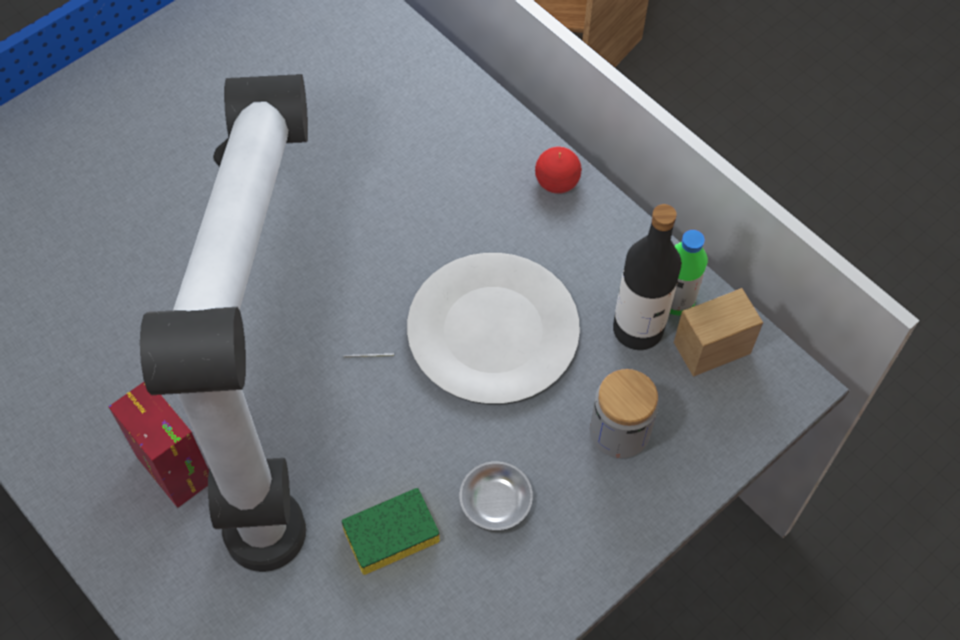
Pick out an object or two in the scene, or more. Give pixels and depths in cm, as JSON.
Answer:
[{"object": "box", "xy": [162, 443], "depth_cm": 165.2}, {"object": "block", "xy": [717, 332], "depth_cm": 181.7}]

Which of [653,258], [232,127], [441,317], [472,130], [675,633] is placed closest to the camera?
[232,127]

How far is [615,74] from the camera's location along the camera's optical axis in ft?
6.663

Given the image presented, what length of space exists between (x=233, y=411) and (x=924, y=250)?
6.424 ft

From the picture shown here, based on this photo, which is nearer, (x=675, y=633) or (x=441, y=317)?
(x=441, y=317)

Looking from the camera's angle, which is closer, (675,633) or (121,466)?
(121,466)

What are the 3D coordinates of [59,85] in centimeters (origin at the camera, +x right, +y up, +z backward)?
(-69.2, 38.6, -214.6)

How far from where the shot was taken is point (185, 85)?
7.046 feet

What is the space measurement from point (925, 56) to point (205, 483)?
2171 mm

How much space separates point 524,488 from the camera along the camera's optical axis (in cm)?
178.9

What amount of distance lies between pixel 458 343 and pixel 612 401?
0.280m

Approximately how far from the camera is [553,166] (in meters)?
1.993

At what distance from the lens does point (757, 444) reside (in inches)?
72.37

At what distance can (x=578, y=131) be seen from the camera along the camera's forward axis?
2.205 meters

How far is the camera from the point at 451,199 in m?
2.040

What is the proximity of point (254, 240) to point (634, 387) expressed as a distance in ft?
1.926

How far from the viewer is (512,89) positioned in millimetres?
2298

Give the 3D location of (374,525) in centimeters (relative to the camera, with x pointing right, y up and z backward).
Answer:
(-14.1, -27.4, -174.0)
